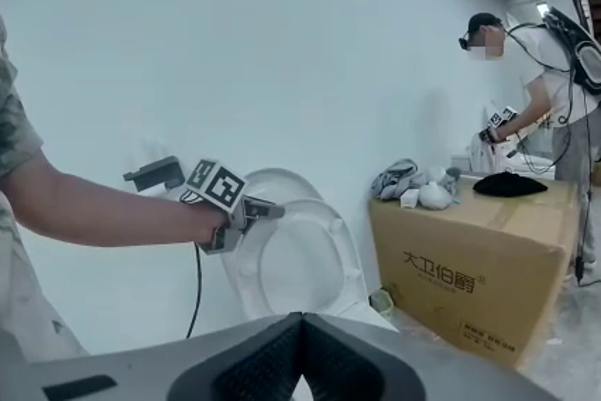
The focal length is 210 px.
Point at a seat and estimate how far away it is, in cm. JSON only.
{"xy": [305, 263], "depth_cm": 67.5}
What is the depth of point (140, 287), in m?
0.688
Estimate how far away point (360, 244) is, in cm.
109.9
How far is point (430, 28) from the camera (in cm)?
114.2
